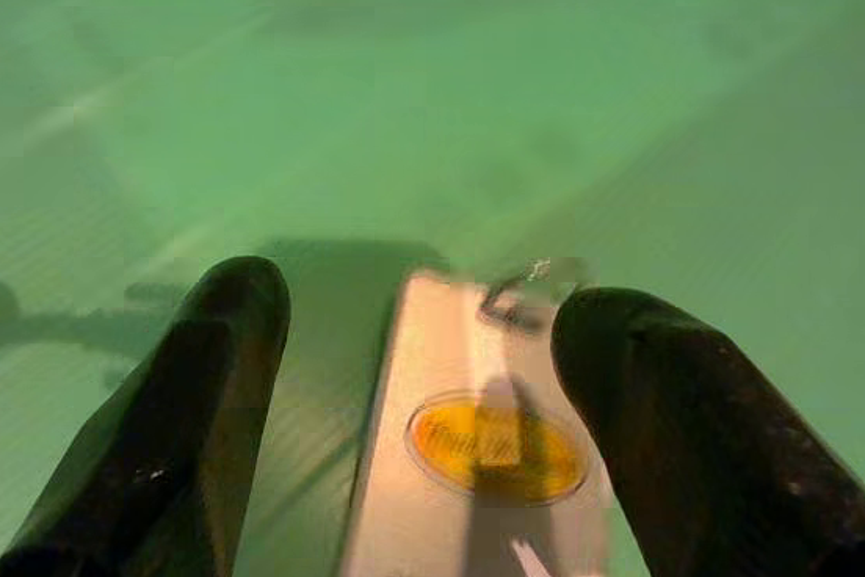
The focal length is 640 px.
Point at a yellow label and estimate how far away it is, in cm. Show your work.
Location: (505, 453)
Endpoints: (409, 425), (583, 476)
Size in pixels = √((583 - 409)² + (476 - 425)²) = 181 px
Actual size ≈ 3.2 cm
Distance = focal length · actual size / size in pixels = 640 · 3.2 / 181 = 11.3 cm
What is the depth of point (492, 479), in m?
0.112
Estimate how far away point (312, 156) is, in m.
0.168
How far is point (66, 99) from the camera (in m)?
0.166
